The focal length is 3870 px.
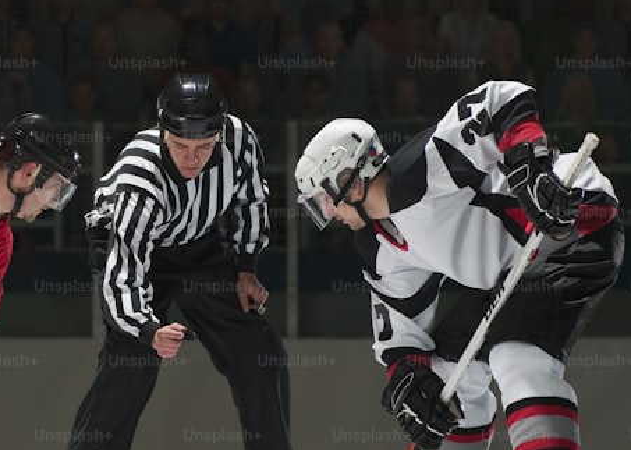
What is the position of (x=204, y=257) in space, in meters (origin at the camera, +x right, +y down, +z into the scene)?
(-0.29, 0.08, 10.04)

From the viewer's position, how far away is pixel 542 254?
912cm

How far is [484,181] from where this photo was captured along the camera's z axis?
9.05m

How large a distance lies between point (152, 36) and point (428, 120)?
1.61 metres

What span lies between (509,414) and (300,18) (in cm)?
640

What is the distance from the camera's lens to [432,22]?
1489 cm

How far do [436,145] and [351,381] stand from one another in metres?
4.00

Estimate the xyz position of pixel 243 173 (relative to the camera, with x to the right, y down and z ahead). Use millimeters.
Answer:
(-186, -132, 9946)

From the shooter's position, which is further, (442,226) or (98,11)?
(98,11)

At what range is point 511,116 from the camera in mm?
8843

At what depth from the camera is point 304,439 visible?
13.0 meters

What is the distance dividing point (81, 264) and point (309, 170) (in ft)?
13.7

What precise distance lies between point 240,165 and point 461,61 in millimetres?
4380

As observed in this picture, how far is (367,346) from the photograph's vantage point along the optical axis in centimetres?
1296

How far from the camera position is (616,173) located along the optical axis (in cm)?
1314

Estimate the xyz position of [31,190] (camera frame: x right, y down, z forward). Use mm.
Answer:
(-658, -81, 8959)

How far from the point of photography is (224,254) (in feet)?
33.1

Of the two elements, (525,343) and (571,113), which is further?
(571,113)

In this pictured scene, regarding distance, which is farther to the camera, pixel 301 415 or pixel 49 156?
pixel 301 415

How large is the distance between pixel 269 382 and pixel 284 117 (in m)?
4.28

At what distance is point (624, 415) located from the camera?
1299 cm
